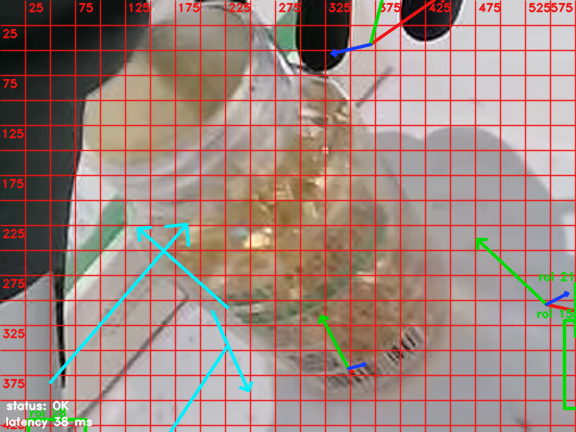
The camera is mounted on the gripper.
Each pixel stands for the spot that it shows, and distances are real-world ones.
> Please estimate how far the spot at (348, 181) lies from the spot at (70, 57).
approx. 9.0 cm
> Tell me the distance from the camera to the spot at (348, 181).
approx. 13.8 cm
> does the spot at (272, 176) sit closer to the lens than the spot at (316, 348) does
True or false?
true
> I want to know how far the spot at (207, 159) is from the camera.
approx. 11.9 cm
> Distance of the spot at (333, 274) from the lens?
approx. 14.1 cm
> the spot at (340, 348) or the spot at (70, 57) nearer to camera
the spot at (70, 57)
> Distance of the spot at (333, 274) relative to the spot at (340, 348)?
approx. 2.2 cm
